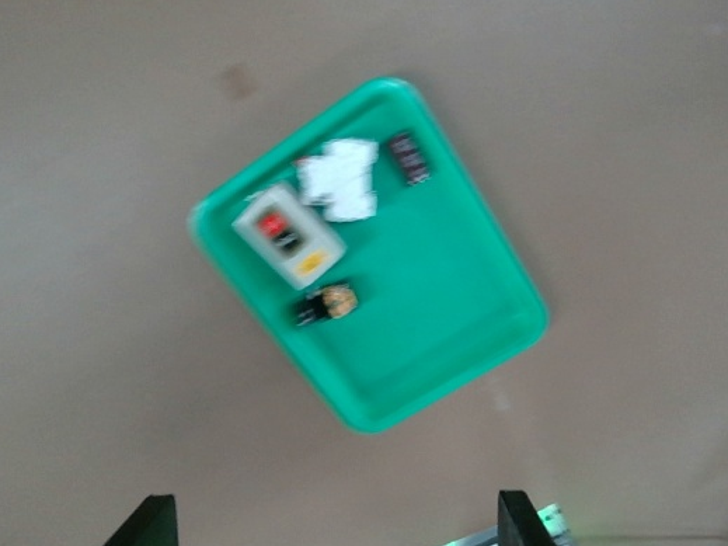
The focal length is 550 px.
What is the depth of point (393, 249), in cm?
59.3
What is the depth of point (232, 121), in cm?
54.7
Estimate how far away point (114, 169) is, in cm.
56.2
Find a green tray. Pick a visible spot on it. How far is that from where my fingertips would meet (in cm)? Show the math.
Where the fingertips would meet: pixel (340, 502), depth ≈ 16.4 cm
Green tray: pixel (449, 308), depth ≈ 61.8 cm
Forward = object depth - fingertip depth = 61.8 - 16.4 = 45.4 cm
Right of the fingertips ≈ 9.5 cm
Down from the fingertips ≈ -4.9 cm
Distance = √(forward² + right² + down²) = √(45.4² + 9.5² + (-4.9)²) = 46.6 cm
